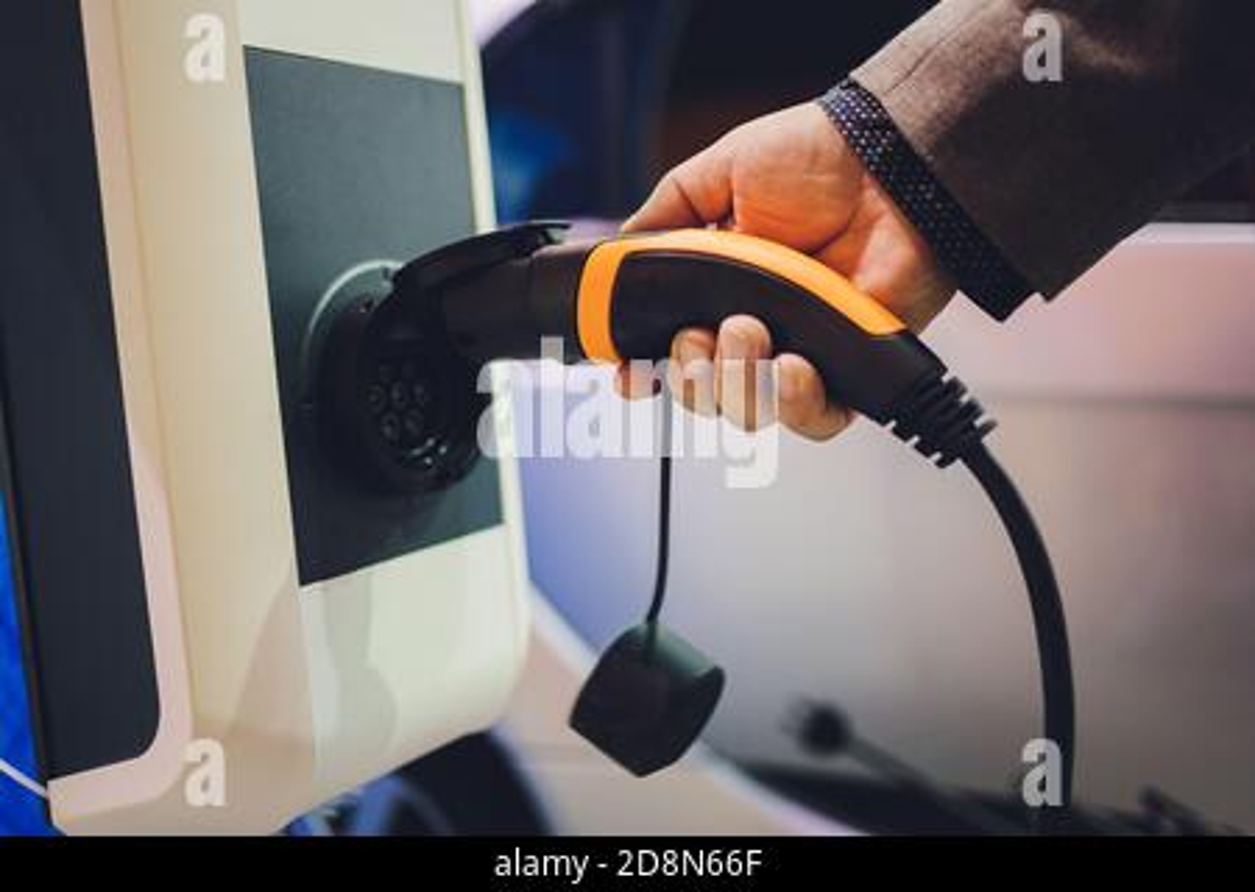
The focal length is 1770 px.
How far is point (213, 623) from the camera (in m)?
0.83
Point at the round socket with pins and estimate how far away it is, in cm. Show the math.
Pixel: (391, 388)
Edge pixels: (344, 277), (436, 489)
Apparent size = sqrt((436 - 344)^2 + (489 - 277)^2) = 231 px
Physical size: about 11.5 cm
Depth = focal length * physical size / apparent size = 1770 * 11.5 / 231 = 88.1 cm
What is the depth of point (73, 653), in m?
0.83
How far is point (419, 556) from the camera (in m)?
0.92
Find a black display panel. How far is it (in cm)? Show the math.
Pixel: (338, 224)
Edge pixels: (338, 62), (366, 564)
Apparent size = sqrt((366 - 338)^2 + (564 - 62)^2) = 503 px
Physical size: about 24.9 cm
Depth = focal length * physical size / apparent size = 1770 * 24.9 / 503 = 87.6 cm
